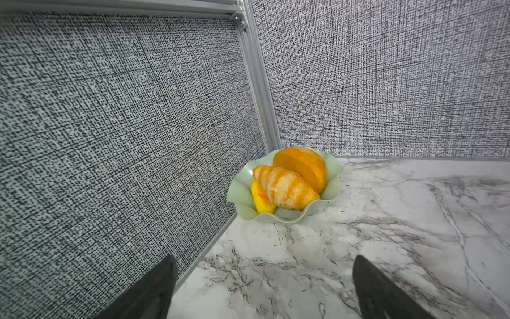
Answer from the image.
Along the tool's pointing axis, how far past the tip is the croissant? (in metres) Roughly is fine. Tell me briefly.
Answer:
Approximately 0.18 m.
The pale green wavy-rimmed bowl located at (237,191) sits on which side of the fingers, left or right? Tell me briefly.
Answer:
Hmm, left.
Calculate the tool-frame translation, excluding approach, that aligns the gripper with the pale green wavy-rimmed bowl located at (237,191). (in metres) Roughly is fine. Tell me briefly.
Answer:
Go 0.04 m to the left and 0.11 m down.
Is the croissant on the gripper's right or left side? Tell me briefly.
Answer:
Right, I think.
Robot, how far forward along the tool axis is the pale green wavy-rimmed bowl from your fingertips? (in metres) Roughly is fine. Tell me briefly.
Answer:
About 0.22 m along the axis.
